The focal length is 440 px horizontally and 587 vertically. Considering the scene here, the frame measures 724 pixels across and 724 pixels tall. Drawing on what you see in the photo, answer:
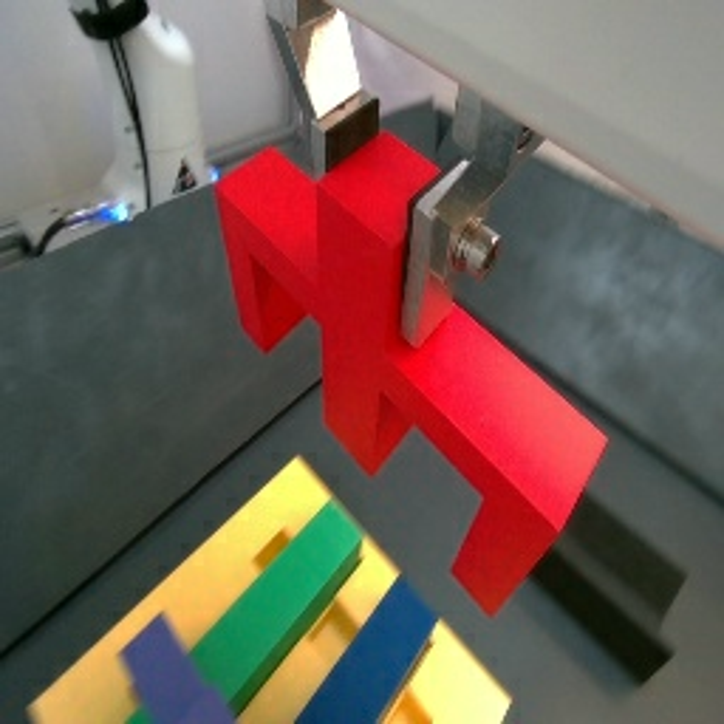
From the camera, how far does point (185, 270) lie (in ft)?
1.495

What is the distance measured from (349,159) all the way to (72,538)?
37.9cm

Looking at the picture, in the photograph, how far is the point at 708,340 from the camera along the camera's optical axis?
534 mm

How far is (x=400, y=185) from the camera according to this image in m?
0.130

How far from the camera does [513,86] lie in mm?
69

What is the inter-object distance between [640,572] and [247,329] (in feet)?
1.386

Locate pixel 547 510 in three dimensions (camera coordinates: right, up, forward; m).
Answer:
(0.053, -0.030, 0.120)

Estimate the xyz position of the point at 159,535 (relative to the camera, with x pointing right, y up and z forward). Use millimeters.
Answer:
(-185, -123, 421)

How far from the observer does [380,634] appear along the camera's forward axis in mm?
307

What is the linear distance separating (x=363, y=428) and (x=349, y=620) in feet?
0.725

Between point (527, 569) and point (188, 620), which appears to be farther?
point (188, 620)

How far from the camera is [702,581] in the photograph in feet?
1.479

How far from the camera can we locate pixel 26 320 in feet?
1.207

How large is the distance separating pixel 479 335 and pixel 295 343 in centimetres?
40.0

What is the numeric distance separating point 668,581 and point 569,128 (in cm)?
47.4

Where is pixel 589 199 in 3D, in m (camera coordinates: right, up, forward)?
(0.330, 0.174, 0.614)

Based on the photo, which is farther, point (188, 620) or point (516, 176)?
point (516, 176)

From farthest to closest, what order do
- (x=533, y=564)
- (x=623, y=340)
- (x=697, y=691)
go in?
(x=623, y=340) → (x=697, y=691) → (x=533, y=564)

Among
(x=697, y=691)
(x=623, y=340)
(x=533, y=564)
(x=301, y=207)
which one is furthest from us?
(x=623, y=340)

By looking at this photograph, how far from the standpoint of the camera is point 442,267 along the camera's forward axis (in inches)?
4.43

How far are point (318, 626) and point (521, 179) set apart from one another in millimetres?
554

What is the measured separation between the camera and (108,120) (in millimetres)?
842

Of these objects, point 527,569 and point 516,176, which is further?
point 516,176
